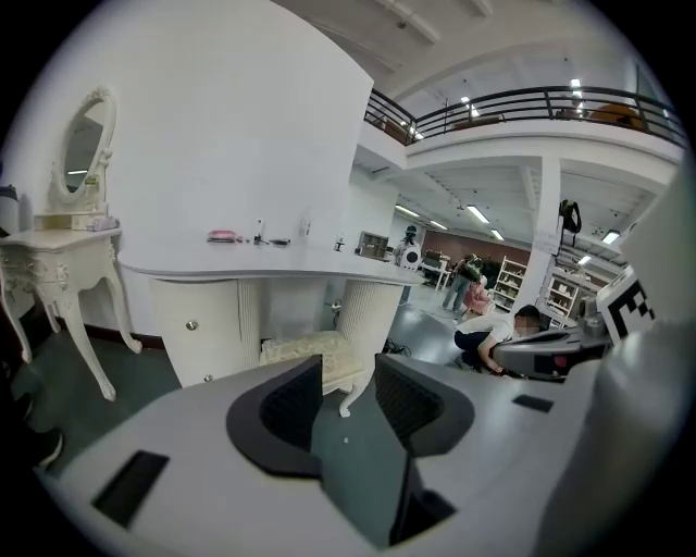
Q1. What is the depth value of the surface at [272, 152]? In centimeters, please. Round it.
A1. 65 centimeters

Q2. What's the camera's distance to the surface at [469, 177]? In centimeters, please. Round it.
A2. 246 centimeters

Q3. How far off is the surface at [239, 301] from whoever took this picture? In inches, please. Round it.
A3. 16 inches

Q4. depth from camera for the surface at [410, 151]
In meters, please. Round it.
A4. 2.47 meters

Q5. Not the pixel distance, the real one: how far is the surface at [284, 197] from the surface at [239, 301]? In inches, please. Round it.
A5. 23 inches

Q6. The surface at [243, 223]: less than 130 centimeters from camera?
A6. yes

